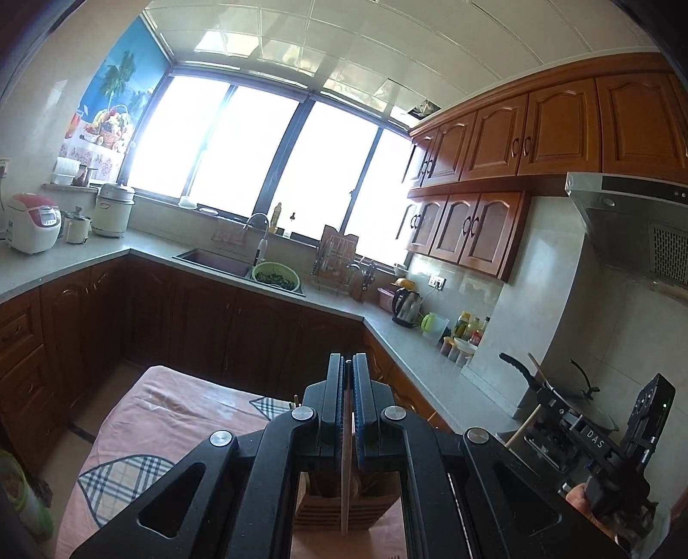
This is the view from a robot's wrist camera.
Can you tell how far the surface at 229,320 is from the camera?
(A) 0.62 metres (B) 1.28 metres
B

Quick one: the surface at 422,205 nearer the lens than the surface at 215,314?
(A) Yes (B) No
B

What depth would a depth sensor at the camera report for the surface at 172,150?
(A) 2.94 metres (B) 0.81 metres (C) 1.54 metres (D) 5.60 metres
C

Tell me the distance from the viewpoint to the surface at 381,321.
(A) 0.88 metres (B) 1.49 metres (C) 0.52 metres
B

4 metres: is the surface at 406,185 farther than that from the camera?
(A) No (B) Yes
A

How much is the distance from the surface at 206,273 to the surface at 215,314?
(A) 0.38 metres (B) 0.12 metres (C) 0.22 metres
C

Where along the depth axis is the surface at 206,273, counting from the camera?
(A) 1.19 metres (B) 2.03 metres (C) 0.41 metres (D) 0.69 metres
A

